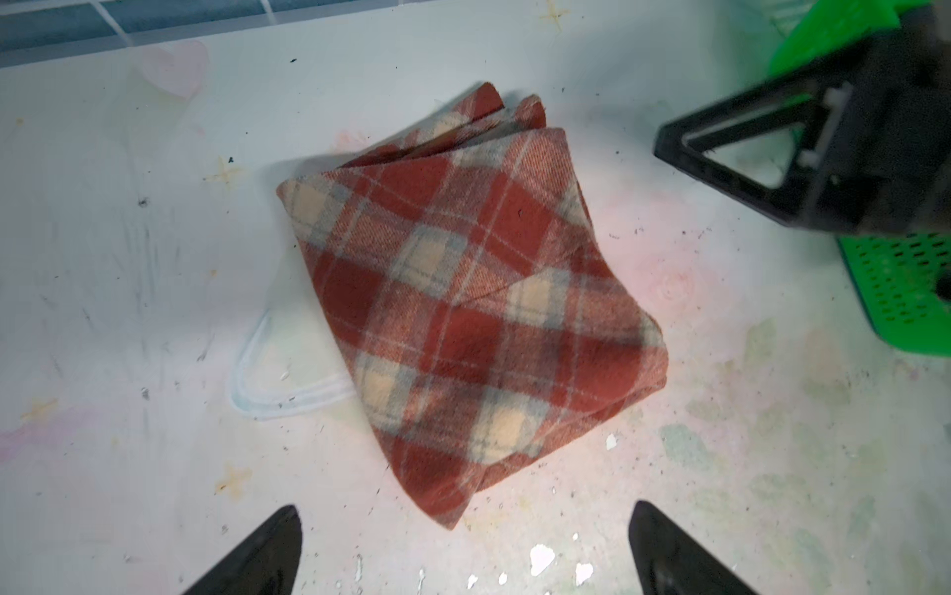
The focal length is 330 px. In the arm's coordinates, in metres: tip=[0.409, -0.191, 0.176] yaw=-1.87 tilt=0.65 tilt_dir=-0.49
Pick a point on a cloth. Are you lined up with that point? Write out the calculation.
Cloth: pixel (500, 345)
Spot straight below the gripper: (433, 440)
Offset right in the picture ≈ 0.046 m
Offset up in the picture ≈ 0.057 m
Picture right, in the arm's axes = (cos(yaw), sin(yaw)) = (cos(-1.87), sin(-1.87)) = (-0.295, -0.956)
Picture up, in the arm's axes = (-sin(yaw), cos(yaw)) = (0.956, -0.295)
Move = offset right × picture right + offset up × picture up = 0.046 × (-0.295, -0.956) + 0.057 × (0.956, -0.295) = (0.041, -0.061) m
Target = tip + move = (0.409, -0.191) + (0.041, -0.061) = (0.450, -0.252) m
Distance to move = √(0.041² + (-0.061)²) = 0.073 m
Lined up (within 0.02 m)? 0.073 ≥ 0.02, so no
